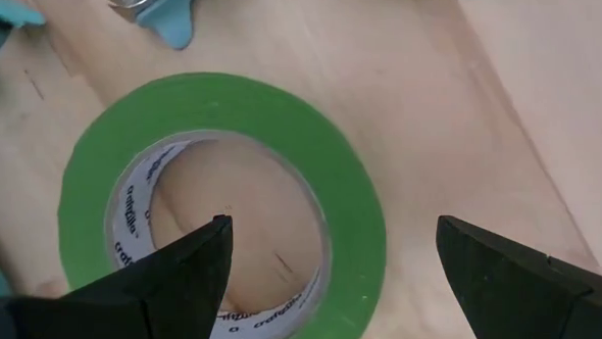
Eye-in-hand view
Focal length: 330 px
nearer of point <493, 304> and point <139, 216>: point <493, 304>
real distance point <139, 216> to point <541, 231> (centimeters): 16
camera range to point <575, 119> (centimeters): 12
